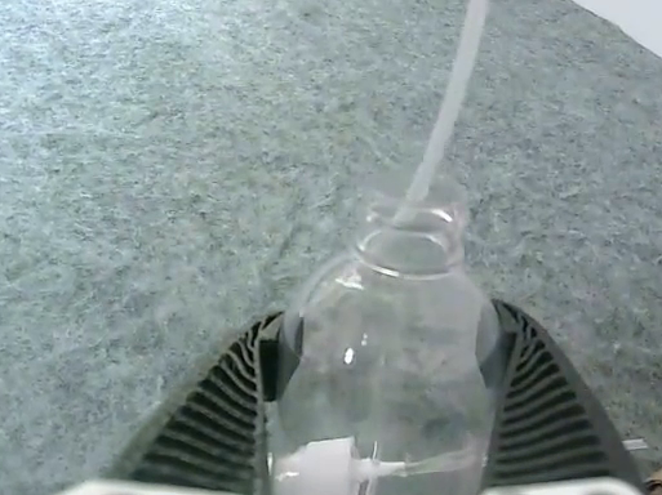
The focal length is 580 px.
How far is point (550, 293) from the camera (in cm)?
26.6
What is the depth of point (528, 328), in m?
0.116
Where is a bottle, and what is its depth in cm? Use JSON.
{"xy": [358, 422], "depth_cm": 13.1}
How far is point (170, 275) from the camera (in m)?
0.243
